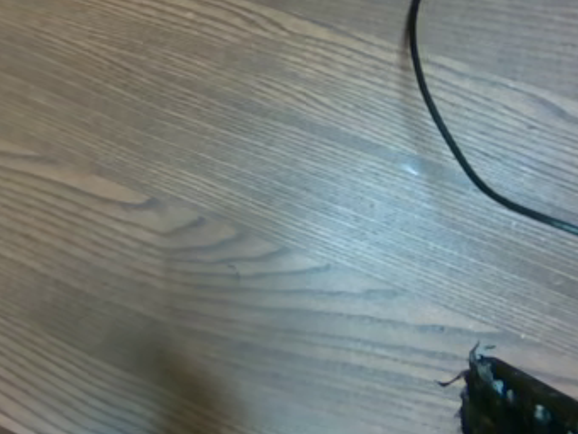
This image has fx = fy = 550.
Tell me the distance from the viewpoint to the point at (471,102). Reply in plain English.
Looks like 40.3 centimeters.
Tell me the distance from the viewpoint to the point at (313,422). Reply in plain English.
Looks like 38.5 centimeters.
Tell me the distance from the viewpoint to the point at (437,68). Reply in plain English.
Looks like 40.4 centimeters.
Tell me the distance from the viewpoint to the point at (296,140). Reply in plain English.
Looks like 39.8 centimeters.
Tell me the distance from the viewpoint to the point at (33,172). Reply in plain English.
Looks like 39.2 centimeters.
